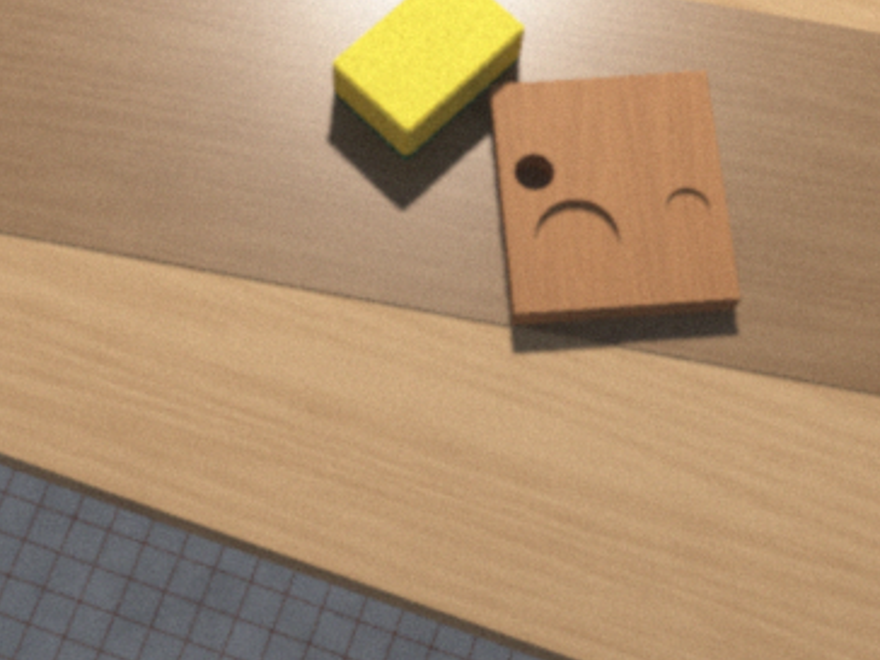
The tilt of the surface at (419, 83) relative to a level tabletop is 0 degrees.
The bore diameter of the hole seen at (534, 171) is 0.024 meters.
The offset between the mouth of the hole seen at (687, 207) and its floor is 0.003 meters.
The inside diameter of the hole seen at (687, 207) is 0.026 meters.
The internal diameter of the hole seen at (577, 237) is 0.049 meters.
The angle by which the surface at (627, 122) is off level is 0 degrees.
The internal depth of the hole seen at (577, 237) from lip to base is 0.005 meters.
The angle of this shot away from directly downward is 20 degrees.
